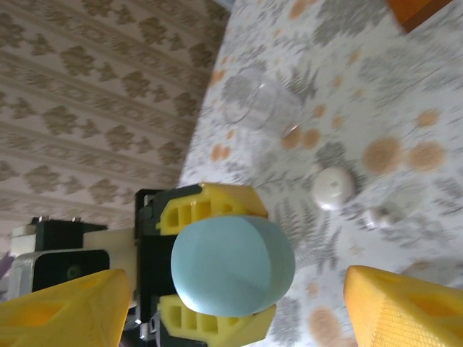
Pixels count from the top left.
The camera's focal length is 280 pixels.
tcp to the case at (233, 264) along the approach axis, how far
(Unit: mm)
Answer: 15 millimetres
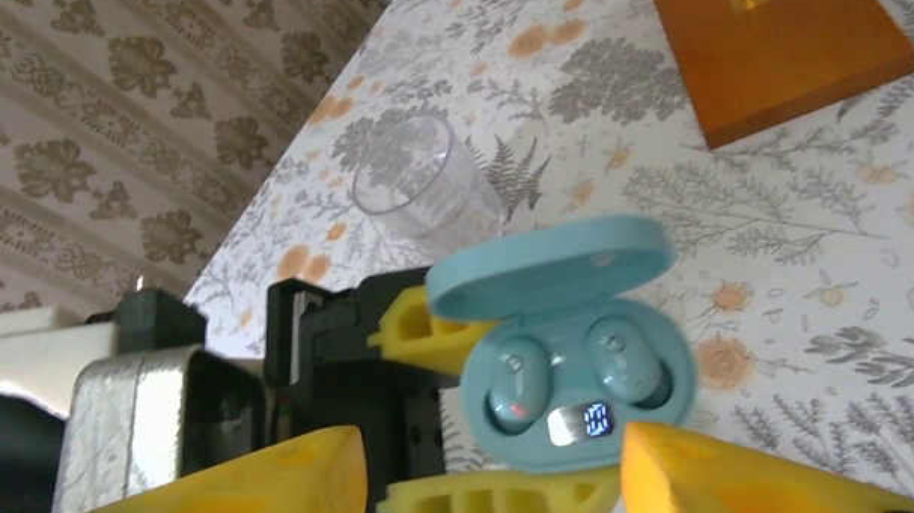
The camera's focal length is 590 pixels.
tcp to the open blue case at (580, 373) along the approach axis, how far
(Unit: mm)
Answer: 47 millimetres
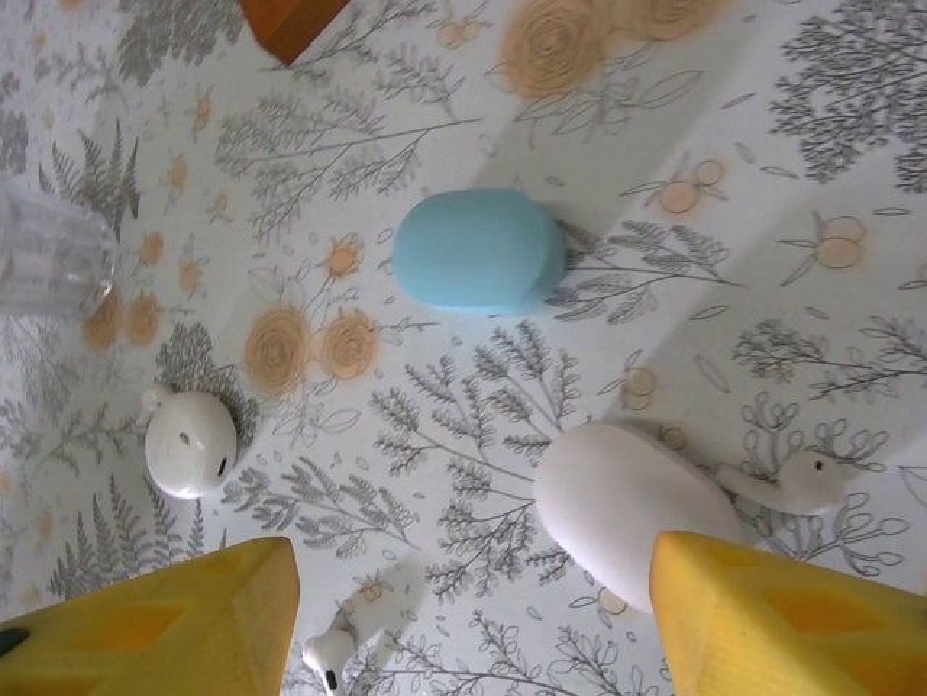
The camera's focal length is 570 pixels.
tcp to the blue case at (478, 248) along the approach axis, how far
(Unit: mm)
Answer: 109 millimetres
